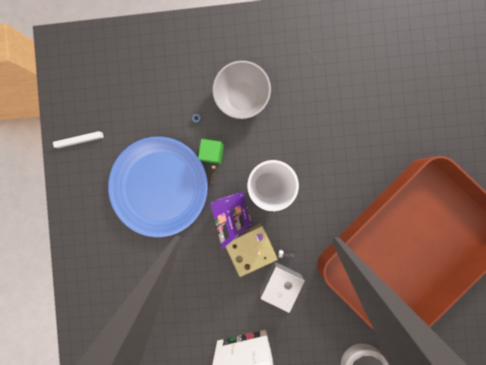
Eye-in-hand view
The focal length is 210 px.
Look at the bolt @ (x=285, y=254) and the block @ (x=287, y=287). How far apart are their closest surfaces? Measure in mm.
14
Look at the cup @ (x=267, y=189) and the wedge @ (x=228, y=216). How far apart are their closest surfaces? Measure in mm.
24
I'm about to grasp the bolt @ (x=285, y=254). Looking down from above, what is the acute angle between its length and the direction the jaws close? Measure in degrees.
7
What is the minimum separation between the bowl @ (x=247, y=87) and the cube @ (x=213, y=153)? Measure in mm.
54
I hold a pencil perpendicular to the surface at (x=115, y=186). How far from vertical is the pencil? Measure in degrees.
25
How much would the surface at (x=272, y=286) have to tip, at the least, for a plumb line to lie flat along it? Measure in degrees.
89
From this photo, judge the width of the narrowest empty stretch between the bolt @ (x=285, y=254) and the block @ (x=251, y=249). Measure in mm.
5
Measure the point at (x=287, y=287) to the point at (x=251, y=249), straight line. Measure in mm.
108
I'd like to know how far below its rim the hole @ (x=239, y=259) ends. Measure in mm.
11
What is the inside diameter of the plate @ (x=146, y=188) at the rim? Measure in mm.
201
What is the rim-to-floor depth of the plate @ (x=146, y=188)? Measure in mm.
12
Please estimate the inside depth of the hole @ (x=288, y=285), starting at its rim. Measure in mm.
15
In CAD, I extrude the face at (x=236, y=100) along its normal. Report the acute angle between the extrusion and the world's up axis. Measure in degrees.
0
